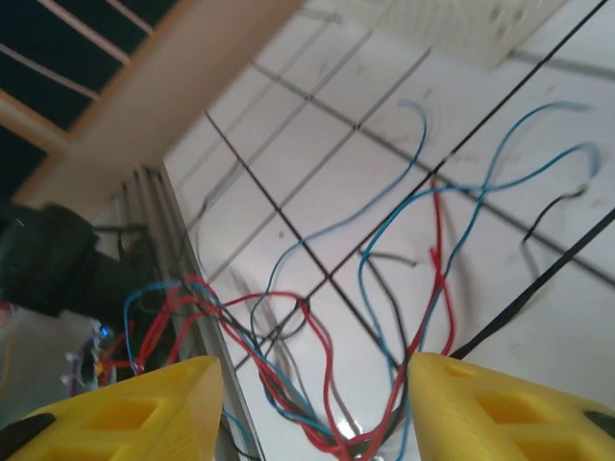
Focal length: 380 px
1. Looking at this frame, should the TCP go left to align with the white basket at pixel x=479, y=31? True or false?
False
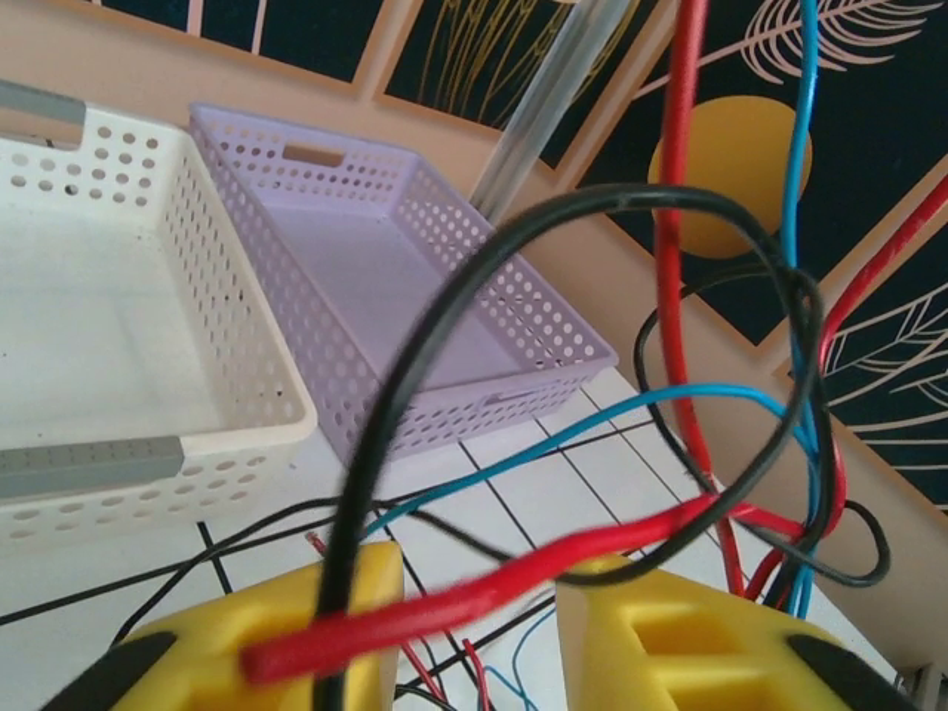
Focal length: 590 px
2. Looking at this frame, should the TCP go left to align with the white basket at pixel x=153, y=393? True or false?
True
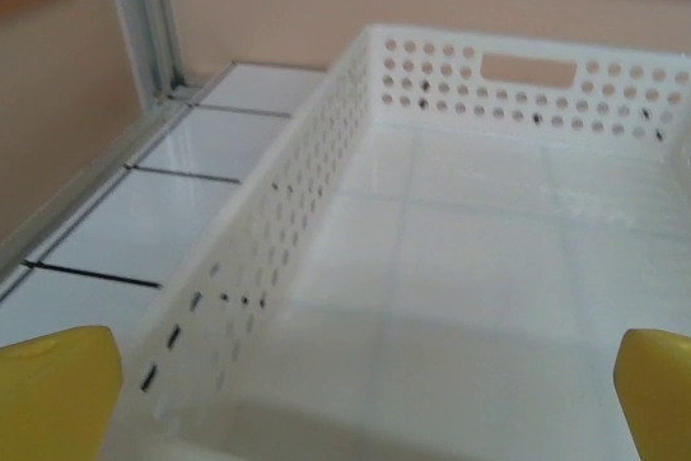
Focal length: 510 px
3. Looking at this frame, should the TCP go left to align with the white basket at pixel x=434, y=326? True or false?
False
